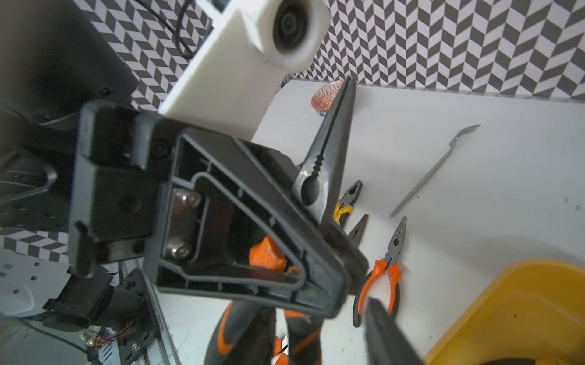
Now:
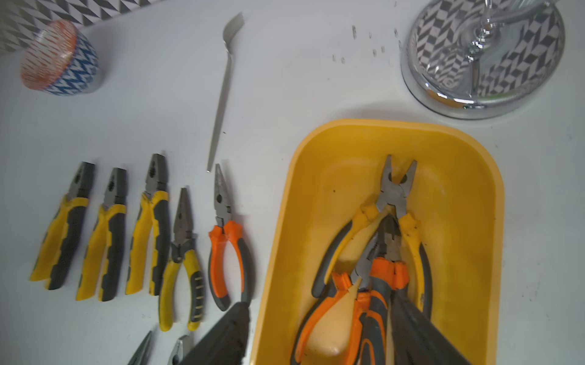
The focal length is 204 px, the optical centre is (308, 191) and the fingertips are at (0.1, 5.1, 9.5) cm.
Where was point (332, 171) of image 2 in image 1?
[520, 296]
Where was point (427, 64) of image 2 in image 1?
out of view
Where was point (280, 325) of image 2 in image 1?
out of view
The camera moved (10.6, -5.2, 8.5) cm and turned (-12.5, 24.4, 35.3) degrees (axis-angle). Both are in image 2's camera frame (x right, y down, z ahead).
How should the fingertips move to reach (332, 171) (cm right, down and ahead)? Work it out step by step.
In image 1: (520, 296)
Lens distortion: small
Corrected for the turn = (520, 296) rotated by (12.5, -24.4, -35.3) degrees = (393, 149)
Disparity in x = 393 - 332 = 61 px
Pixels from centre = 393 - 308 = 85 px
Depth = (focal length * move right - pixels from centre * move ahead) / disparity = (204 * 10.6 - 85 * 8.5) / 61 = (2162.4 - 722.5) / 61 = 1439.9 / 61 = 23.6 cm
Right of the camera = (x - centre x) * depth / focal length = (332 - 308) * 23.6 / 204 = 2.8 cm
Down from the camera = (y - centre y) * depth / focal length = (171 - 191) * 23.6 / 204 = -2.3 cm
From the fingertips = (right, down, depth) - fingertips = (2.8, -2.3, 23.6) - (0.1, 5.1, 9.5) = (2.7, -7.4, 14.1) cm
Between the fingers? no
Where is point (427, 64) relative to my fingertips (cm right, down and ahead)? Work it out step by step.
In image 1: out of view, so can't triangulate
Depth ~ 22.4 cm
Right of the camera ~ 13.1 cm
Down from the camera ~ -13.0 cm
From the fingertips = (right, down, depth) - fingertips = (13.1, -13.0, 22.4) - (0.1, 5.1, 9.5) = (13.0, -18.1, 12.9) cm
Between the fingers? no
